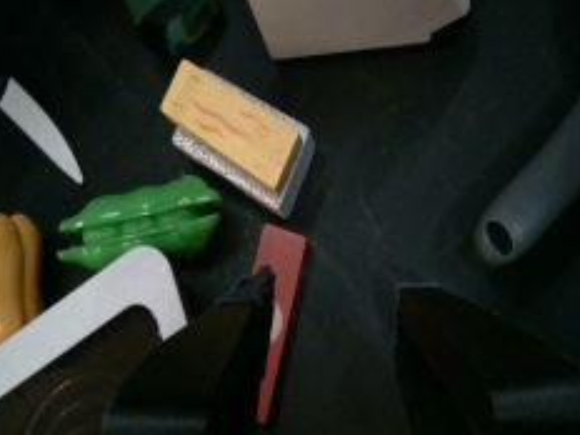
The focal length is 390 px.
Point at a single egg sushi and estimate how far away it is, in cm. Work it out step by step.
Position in the image: (236, 126)
Endpoints: (163, 97), (304, 178)
Apparent size = √((304 - 163)² + (178 - 97)²) = 163 px
True size ≈ 8.2 cm
Depth = focal length × true size / apparent size = 390 × 8.2 / 163 = 19.6 cm
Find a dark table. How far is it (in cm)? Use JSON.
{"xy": [433, 166], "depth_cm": 20.5}
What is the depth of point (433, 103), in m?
0.210
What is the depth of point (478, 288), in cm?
19.1
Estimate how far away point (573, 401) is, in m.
0.071
